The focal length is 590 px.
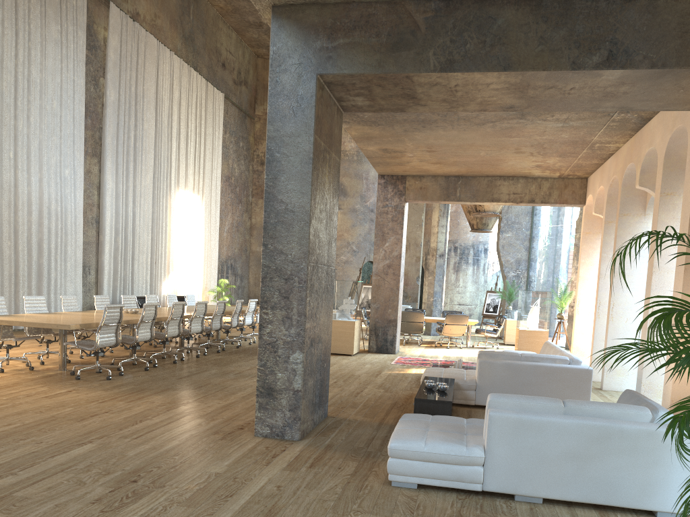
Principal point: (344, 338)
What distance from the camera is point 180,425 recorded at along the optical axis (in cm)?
576

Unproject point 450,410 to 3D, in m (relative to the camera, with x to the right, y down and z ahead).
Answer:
(1.04, 0.71, 5.81)

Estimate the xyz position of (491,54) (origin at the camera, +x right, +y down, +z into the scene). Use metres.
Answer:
(1.20, -2.33, 4.86)

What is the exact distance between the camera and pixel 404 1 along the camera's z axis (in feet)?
16.3

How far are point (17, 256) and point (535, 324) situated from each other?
74.7 ft

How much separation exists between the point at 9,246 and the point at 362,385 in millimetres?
9109

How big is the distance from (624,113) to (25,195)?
12.2 meters

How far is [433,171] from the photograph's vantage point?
39.7 ft

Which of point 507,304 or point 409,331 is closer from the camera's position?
point 409,331

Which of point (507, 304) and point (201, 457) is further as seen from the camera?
point (507, 304)

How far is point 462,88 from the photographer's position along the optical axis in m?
5.31

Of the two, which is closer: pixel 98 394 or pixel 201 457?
pixel 201 457

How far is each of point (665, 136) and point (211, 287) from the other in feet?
61.3

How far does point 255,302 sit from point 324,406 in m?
7.62

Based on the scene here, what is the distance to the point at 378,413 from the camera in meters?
6.80

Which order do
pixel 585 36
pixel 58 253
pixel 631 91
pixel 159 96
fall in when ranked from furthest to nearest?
pixel 159 96 > pixel 58 253 > pixel 631 91 > pixel 585 36

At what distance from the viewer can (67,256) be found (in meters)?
14.8

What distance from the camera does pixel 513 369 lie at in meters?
7.28

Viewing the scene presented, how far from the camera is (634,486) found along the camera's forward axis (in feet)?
13.1

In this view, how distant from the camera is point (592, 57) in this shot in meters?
4.71

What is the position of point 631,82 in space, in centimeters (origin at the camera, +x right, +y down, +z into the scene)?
(239, -214, 494)

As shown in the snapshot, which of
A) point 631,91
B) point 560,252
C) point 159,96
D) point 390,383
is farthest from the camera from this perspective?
point 560,252

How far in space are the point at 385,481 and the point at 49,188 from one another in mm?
12935
